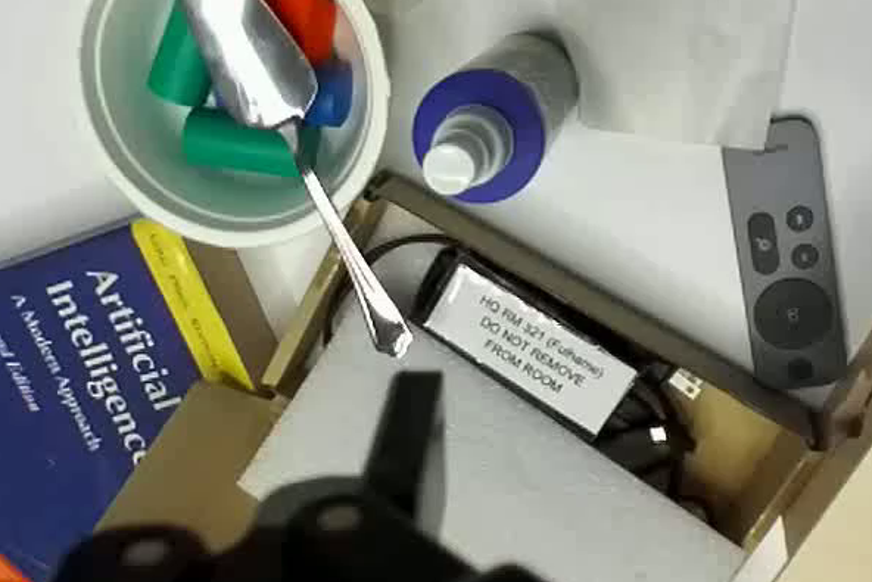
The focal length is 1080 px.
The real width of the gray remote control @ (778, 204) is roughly 45 mm.
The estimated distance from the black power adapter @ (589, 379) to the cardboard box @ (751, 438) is 93 mm.
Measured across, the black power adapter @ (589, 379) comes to 51 mm.
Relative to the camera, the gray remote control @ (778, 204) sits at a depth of 528 mm.
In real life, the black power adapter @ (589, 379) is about 161 mm long.
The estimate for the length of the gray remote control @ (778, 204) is 130 mm.
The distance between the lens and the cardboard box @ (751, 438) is 557 mm.
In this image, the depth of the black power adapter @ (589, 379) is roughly 536 mm.
